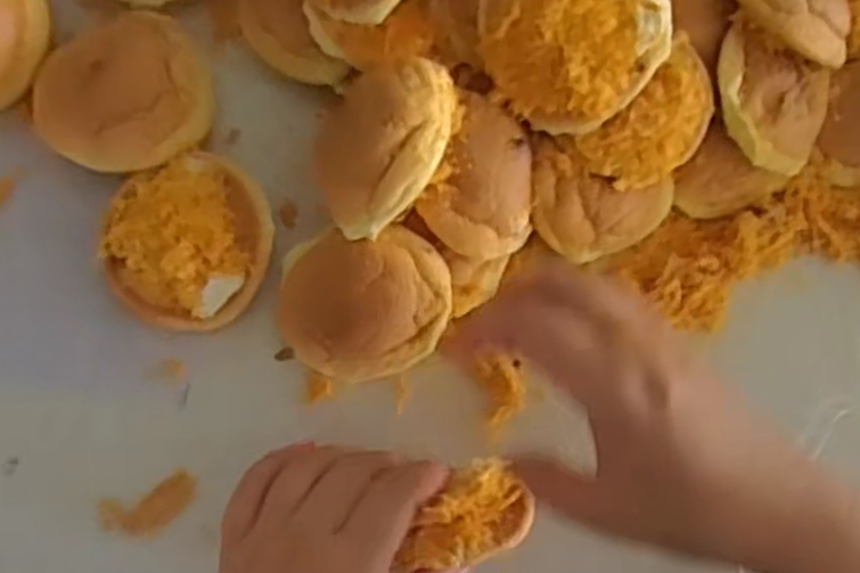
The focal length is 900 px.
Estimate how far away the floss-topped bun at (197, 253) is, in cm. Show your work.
Endpoints: (189, 152), (189, 332)
Real span ≈ 8.4 cm
Span in the image = 332 - 152 = 180 px
Distance from the camera = focal length · real span / span in the image = 900 · 8.4 / 180 = 42.0 cm
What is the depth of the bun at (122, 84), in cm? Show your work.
Endpoints: (30, 94), (213, 93)
Real span ≈ 8.6 cm
Span in the image = √((213 - 30)² + (94 - 93)²) = 183 px
Distance from the camera = focal length · real span / span in the image = 900 · 8.6 / 183 = 42.3 cm
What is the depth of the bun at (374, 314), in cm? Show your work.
Endpoints: (276, 304), (452, 304)
Real span ≈ 8.3 cm
Span in the image = 452 - 276 = 176 px
Distance from the camera = focal length · real span / span in the image = 900 · 8.3 / 176 = 42.4 cm
